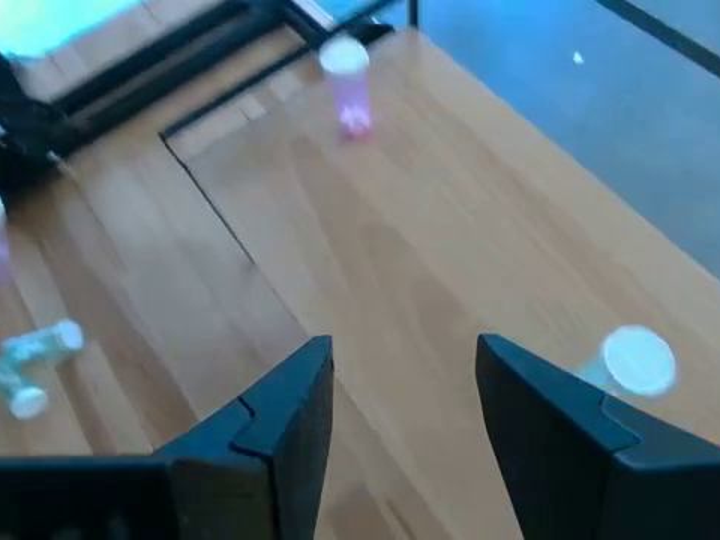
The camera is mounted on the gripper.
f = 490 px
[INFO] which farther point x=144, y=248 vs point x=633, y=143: point x=633, y=143
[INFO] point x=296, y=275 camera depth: 289 mm
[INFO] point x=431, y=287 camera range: 273 mm
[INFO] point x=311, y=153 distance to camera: 321 mm
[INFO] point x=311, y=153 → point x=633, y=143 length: 1444 mm
